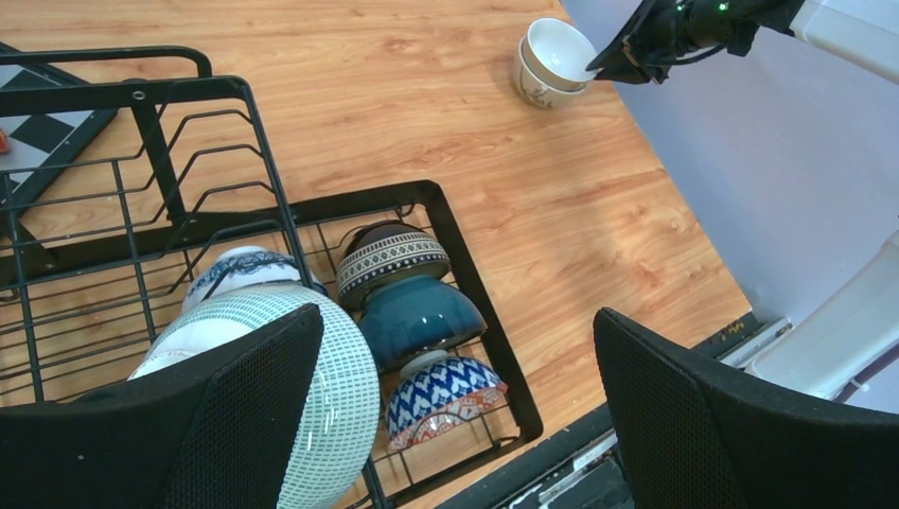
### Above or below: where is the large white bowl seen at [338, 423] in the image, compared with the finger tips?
Below

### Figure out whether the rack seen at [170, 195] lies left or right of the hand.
left

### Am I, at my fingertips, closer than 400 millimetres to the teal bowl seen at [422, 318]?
Yes

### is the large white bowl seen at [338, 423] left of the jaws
Yes

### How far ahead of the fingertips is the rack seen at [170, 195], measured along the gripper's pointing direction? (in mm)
163

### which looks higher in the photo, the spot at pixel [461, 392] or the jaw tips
The jaw tips

